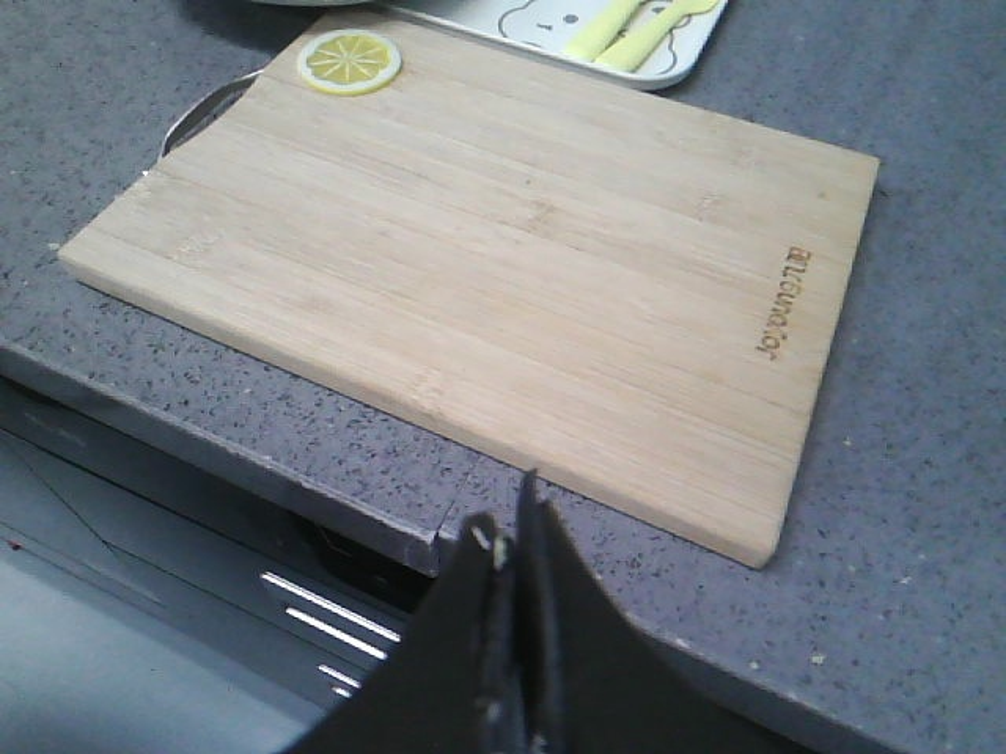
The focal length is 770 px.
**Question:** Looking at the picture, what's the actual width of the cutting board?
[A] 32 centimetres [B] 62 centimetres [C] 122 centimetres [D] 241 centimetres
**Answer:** A

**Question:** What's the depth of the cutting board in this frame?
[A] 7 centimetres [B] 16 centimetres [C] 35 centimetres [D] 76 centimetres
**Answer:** C

